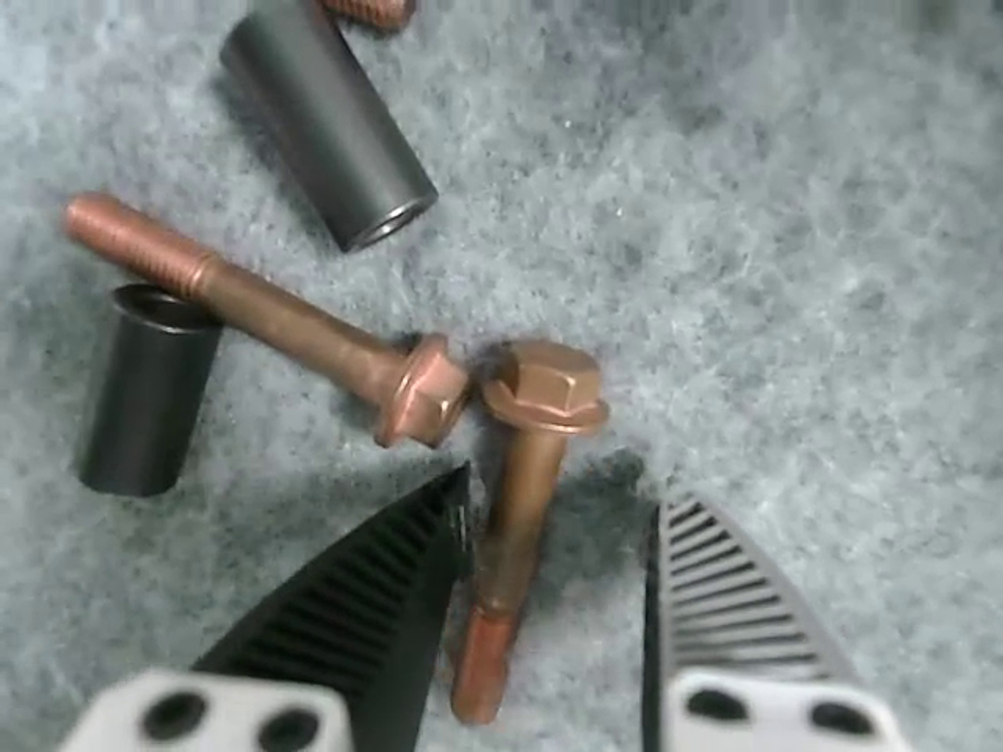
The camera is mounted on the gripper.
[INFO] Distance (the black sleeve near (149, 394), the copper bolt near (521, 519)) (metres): 0.07
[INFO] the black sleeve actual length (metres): 0.04
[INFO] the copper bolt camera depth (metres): 0.12
